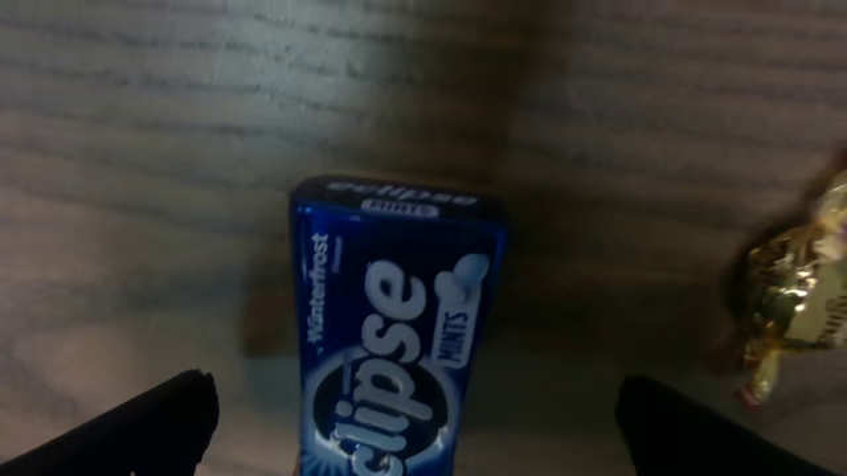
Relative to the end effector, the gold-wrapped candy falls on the right.
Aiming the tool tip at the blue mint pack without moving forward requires 0.2 in to the left and 0.8 in up.
